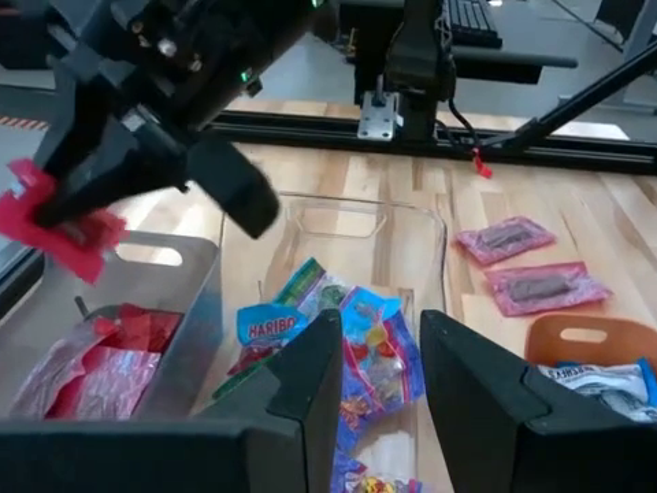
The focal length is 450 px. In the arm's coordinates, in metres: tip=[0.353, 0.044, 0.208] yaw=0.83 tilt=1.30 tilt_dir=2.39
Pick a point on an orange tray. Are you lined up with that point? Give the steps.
Orange tray: pixel (591, 340)
Spot straight below the gripper: below the picture
Gap right in the picture ~ 0.183 m
Gap up in the picture ~ 0.153 m
Picture right, in the arm's axes = (cos(yaw), sin(yaw)) = (cos(0.83), sin(0.83)) = (0.675, 0.738)
Picture up, in the arm's axes = (-sin(yaw), cos(yaw)) = (-0.738, 0.675)
Move = gap right * picture right + gap up * picture up = 0.183 * (0.675, 0.738) + 0.153 * (-0.738, 0.675) = (0.011, 0.238) m
Goal = tip + move = (0.353, 0.044) + (0.011, 0.238) = (0.364, 0.282) m
Length of the move = sqrt(0.011**2 + 0.238**2) = 0.238 m
Lined up (within 0.02 m)? 0.238 >= 0.02, so no
